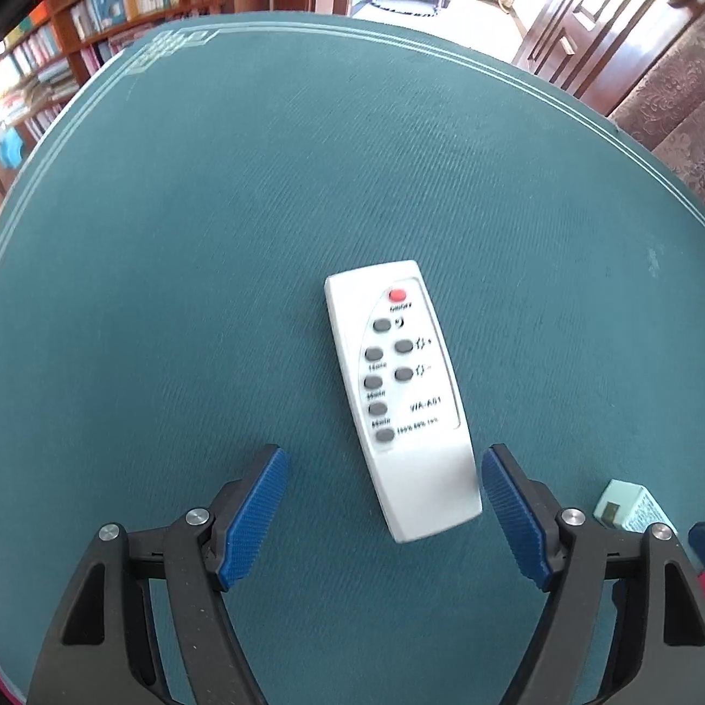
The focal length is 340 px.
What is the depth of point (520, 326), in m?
0.156
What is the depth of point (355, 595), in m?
0.128
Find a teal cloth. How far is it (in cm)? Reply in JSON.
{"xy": [145, 334], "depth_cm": 13.0}
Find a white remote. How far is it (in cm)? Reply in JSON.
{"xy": [398, 375], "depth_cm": 12.6}
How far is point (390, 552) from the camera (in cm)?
13.3
